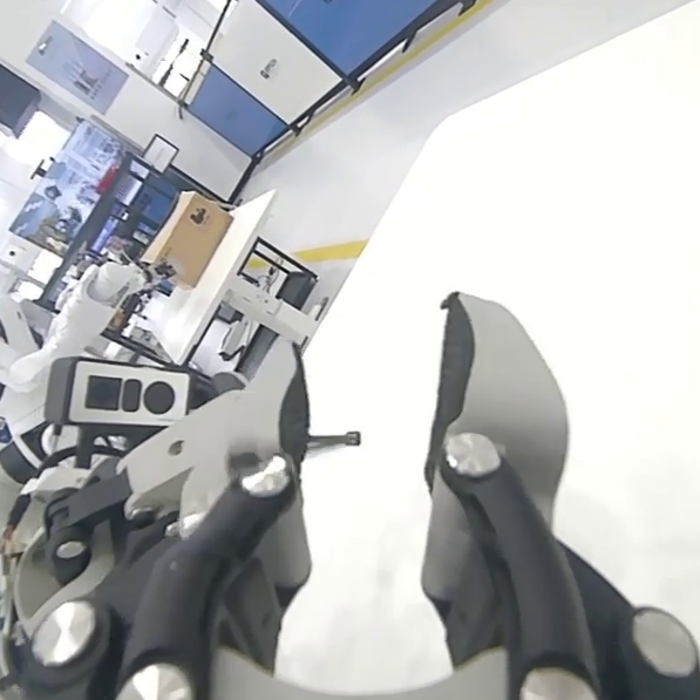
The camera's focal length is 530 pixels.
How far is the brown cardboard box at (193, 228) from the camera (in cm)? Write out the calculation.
Actual size: about 30.1 cm
Edges: (172, 265), (210, 200)
Size in pixels = sqrt((210 - 172)^2 + (265 - 200)^2) = 75 px
Distance = focal length * actual size / size in pixels = 530 * 30.1 / 75 = 212.7 cm
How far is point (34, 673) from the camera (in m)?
0.066
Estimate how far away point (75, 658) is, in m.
0.066
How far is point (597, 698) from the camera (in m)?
0.059
